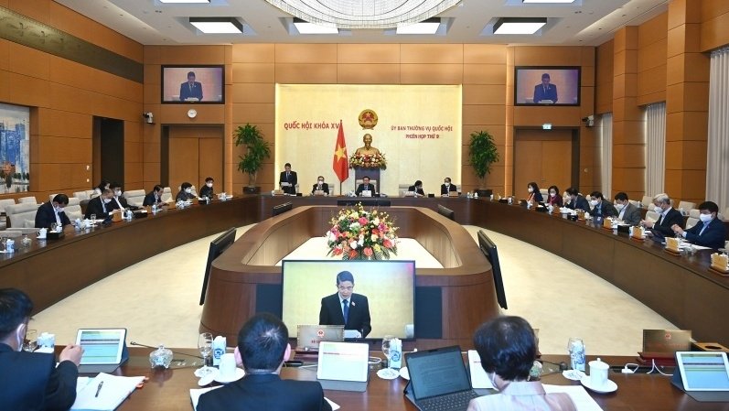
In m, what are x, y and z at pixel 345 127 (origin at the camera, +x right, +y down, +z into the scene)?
(-0.49, -1.97, 14.27)

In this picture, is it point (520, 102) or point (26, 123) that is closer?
point (26, 123)

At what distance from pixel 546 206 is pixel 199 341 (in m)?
8.09

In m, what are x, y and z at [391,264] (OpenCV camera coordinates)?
(0.16, 0.34, 3.24)

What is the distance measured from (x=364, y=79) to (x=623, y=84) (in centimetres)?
593

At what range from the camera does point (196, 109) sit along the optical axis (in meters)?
14.2

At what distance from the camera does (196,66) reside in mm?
14047

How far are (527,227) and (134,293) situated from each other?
6.40 m

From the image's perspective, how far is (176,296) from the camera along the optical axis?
19.1 feet

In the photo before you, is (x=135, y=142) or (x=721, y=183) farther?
(x=135, y=142)

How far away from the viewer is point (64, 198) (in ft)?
22.0

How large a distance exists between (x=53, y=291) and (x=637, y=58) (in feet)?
38.0

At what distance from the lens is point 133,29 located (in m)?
12.5

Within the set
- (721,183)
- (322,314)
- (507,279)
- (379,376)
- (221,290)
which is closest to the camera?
(379,376)

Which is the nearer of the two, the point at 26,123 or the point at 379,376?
the point at 379,376

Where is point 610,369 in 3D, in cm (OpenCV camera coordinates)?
(106, 70, 241)

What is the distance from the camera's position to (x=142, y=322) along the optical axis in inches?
193

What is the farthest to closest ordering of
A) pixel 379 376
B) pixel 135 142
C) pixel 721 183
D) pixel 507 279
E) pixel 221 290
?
pixel 135 142 → pixel 721 183 → pixel 507 279 → pixel 221 290 → pixel 379 376

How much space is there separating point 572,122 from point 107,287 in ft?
38.2

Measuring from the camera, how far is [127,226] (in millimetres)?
7191

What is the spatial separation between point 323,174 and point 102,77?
5.49 m

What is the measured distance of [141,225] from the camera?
762cm

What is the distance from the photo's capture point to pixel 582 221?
26.4ft
